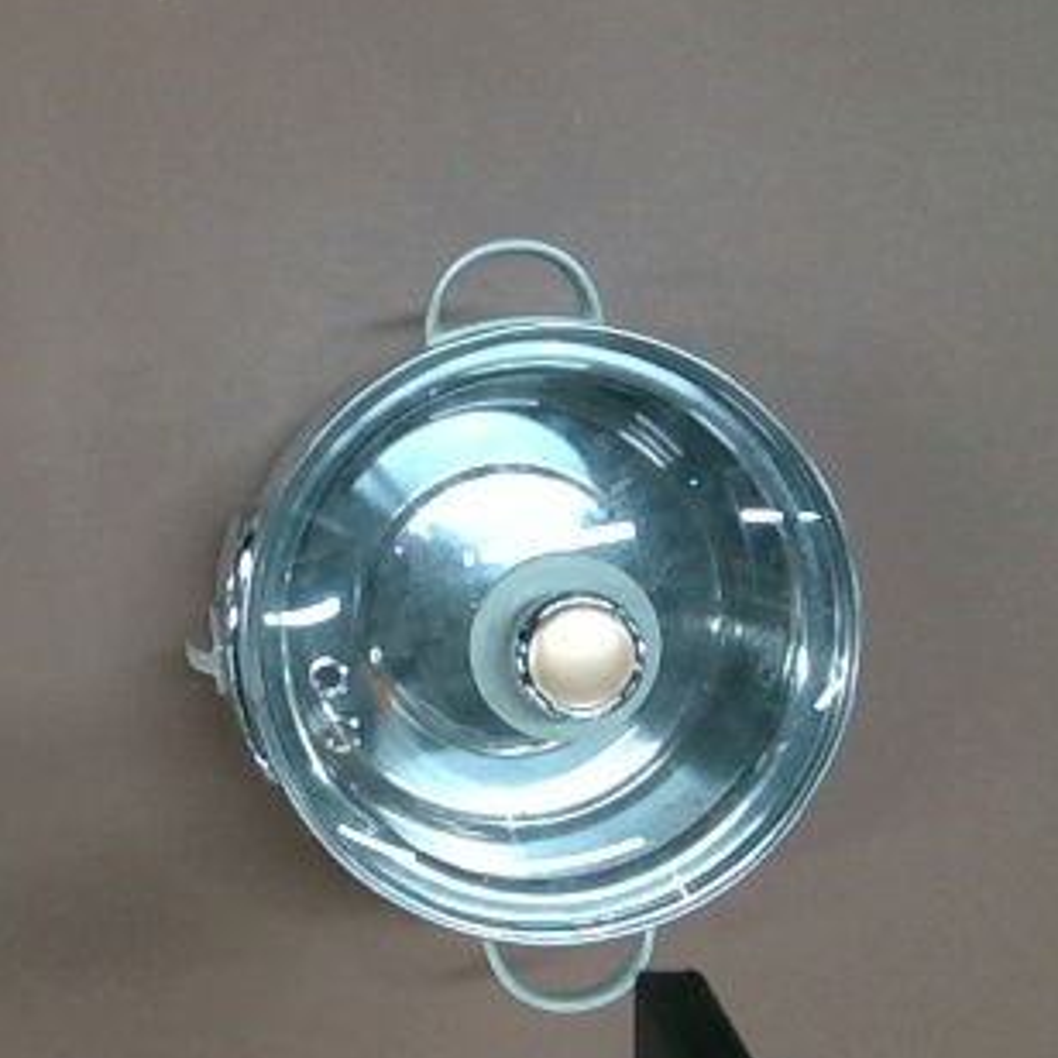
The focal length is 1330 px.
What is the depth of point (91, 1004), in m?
0.647
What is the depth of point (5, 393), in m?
0.638
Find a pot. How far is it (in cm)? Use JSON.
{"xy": [547, 671], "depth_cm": 46.2}
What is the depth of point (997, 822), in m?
0.658
